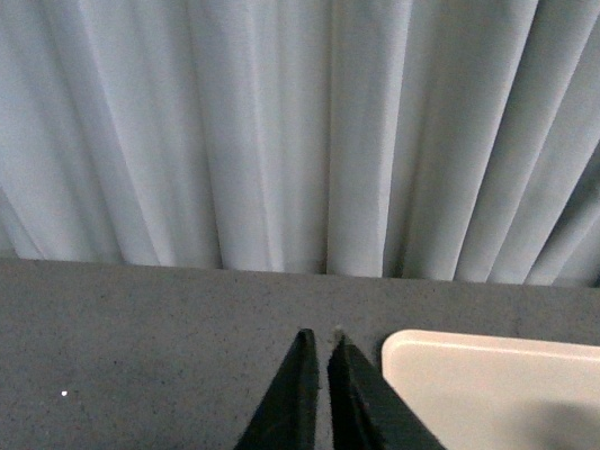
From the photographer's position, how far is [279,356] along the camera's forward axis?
17.14 inches

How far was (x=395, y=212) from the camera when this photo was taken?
1.713 feet

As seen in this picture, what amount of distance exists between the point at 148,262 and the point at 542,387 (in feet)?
1.487

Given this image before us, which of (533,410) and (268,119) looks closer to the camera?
(533,410)

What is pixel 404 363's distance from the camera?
0.427 m

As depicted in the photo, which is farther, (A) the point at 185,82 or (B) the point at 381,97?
(A) the point at 185,82

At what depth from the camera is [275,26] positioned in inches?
16.16

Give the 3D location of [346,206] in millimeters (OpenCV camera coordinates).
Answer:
(50, -20, 496)

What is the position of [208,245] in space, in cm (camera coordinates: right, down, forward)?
(-11.6, 2.7, 56.9)

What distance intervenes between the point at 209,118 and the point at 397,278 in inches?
11.40

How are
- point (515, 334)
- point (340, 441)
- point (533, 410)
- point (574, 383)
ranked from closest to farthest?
point (340, 441)
point (533, 410)
point (574, 383)
point (515, 334)

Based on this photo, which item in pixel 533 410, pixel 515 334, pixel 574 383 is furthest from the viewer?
pixel 515 334

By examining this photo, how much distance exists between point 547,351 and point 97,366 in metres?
0.439

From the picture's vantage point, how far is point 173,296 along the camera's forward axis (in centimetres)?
51.5

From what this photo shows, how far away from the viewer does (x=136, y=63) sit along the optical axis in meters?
0.438

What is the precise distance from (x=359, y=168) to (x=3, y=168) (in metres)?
0.382

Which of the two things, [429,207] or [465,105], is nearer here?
[465,105]

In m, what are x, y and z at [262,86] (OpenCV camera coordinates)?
(-0.035, -0.130, 0.429)

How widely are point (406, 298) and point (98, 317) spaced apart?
0.348 metres

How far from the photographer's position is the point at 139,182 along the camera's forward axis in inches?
19.14

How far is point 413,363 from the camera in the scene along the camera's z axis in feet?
1.402

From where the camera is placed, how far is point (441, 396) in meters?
0.396
